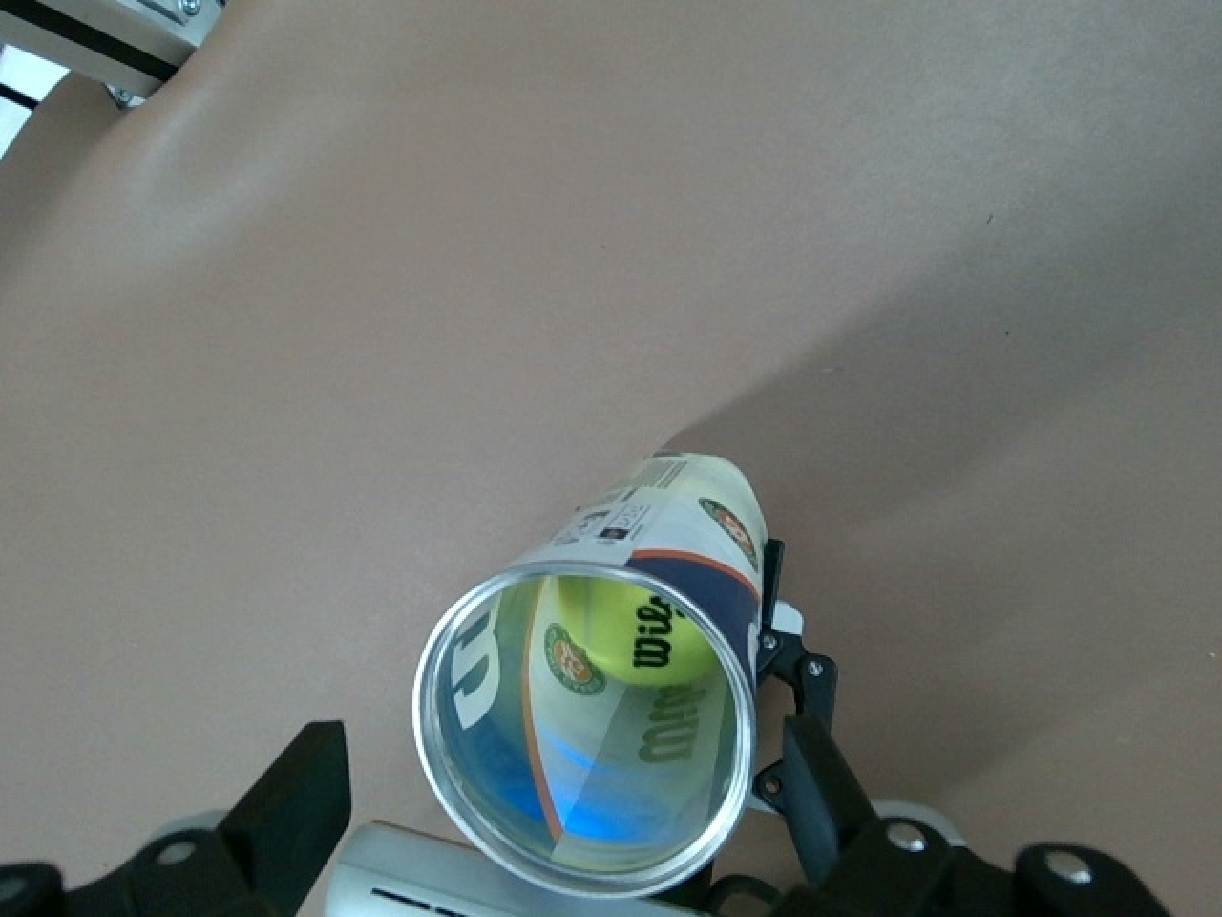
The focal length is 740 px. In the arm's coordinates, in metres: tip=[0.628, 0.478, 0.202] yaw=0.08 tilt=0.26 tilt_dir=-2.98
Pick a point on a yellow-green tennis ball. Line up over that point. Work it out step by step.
Yellow-green tennis ball: at (634, 635)
Spot straight below the gripper: (627, 635)
Gap right in the picture ≈ 0.002 m
Gap up in the picture ≈ 0.000 m
Picture right, in the arm's axes = (cos(yaw), sin(yaw)) = (cos(0.08), sin(0.08)) = (0.997, 0.080)
Picture up, in the arm's axes = (-sin(yaw), cos(yaw)) = (-0.080, 0.997)
Move = gap right × picture right + gap up × picture up = 0.002 × (0.997, 0.080) + 0.000 × (-0.080, 0.997) = (0.002, 0.000) m
Goal = tip + move = (0.628, 0.478) + (0.002, 0.000) = (0.630, 0.478) m
Length of the move = √(0.002² + 0.000²) = 0.002 m
Lined up already (within 0.02 m)? 0.002 < 0.02, so yes
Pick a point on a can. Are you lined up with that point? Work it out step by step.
Can: at (583, 698)
Spot straight below the gripper: (627, 635)
Gap right in the picture ≈ -0.009 m
Gap up in the picture ≈ -0.014 m
Picture right, in the arm's axes = (cos(yaw), sin(yaw)) = (cos(0.08), sin(0.08)) = (0.997, 0.080)
Picture up, in the arm's axes = (-sin(yaw), cos(yaw)) = (-0.080, 0.997)
Move = gap right × picture right + gap up × picture up = -0.009 × (0.997, 0.080) + (-0.014) × (-0.080, 0.997) = (-0.008, -0.015) m
Goal = tip + move = (0.628, 0.478) + (-0.008, -0.015) = (0.620, 0.463) m
Length of the move = √((-0.008)² + (-0.015)²) = 0.017 m
Lined up (within 0.02 m)? 0.017 < 0.02, so yes
